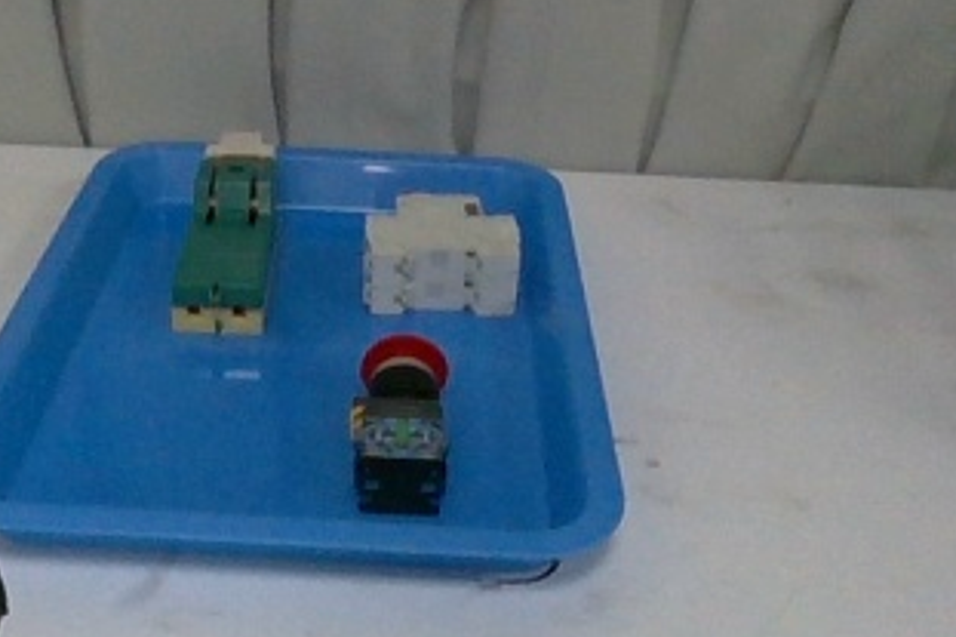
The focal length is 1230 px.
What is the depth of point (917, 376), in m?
0.581
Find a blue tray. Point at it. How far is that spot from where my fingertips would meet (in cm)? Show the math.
Where the fingertips would meet: pixel (472, 547), depth ≈ 10.2 cm
Blue tray: pixel (90, 441), depth ≈ 51.9 cm
Ahead = object depth - fingertip depth = 51.9 - 10.2 = 41.7 cm
Right of the fingertips ≈ -12.5 cm
Down from the fingertips ≈ 4.3 cm
Distance = √(ahead² + right² + down²) = √(41.7² + (-12.5)² + 4.3²) = 43.7 cm
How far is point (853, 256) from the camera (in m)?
0.674
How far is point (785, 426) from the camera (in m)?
0.545
